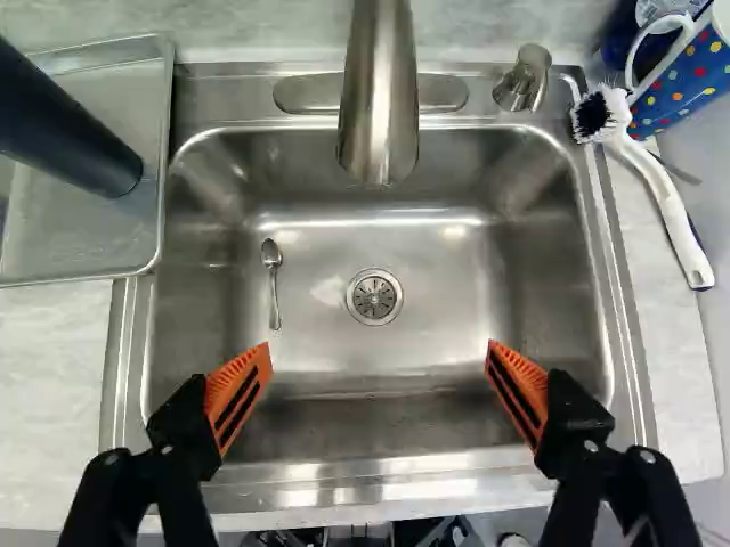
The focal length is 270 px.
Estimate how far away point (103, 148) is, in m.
0.282
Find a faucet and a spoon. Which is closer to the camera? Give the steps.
Faucet: at (380, 96), depth ≈ 14.7 cm
Spoon: at (273, 282), depth ≈ 53.3 cm
Compare the depths: 14.7 < 53.3
Answer: faucet
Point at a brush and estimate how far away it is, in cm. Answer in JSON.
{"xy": [656, 188], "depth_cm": 34.9}
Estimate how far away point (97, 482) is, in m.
0.090
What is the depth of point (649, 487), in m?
0.087
